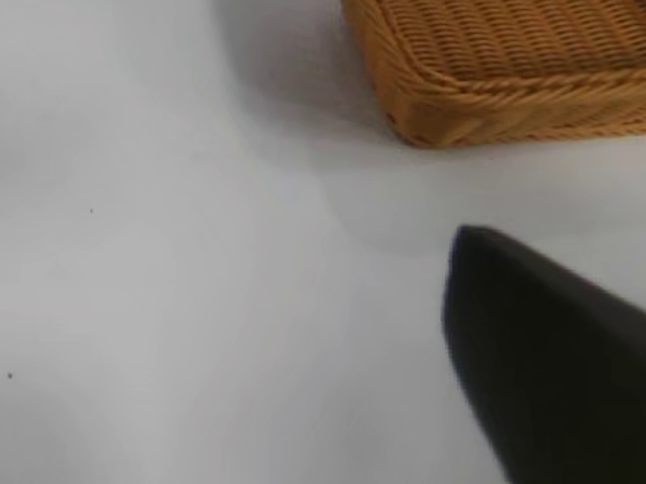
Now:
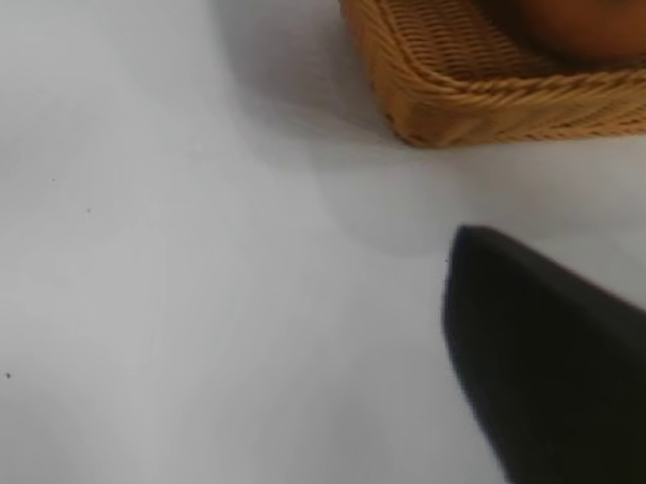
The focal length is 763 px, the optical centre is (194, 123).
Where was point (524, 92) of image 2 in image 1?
[525, 92]
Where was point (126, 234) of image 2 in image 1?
[127, 234]
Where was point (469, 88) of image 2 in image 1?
[470, 87]
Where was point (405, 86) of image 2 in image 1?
[407, 86]
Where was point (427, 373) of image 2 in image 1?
[429, 374]
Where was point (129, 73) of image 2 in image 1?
[130, 73]
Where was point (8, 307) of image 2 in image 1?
[9, 307]
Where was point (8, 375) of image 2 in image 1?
[9, 375]
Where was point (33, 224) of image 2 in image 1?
[34, 224]
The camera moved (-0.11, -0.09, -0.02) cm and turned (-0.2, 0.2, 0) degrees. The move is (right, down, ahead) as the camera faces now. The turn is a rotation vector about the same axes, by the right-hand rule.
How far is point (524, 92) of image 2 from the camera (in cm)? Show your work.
Match in image 1: (525, 92)
Lens distortion: small
Without the rotation = (525, 92) rotated by (0.2, -0.2, 0) degrees = (522, 89)
Disparity in y = 89 - 92 = -3 px, too small to triangulate
Depth by eye ~ 37.2 cm
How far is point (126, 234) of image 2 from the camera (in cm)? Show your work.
Match in image 1: (127, 234)
Lens distortion: small
Without the rotation = (127, 234) rotated by (0.2, -0.2, 0) degrees = (124, 231)
Disparity in y = 231 - 234 = -3 px, too small to triangulate
Depth by eye ~ 40.6 cm
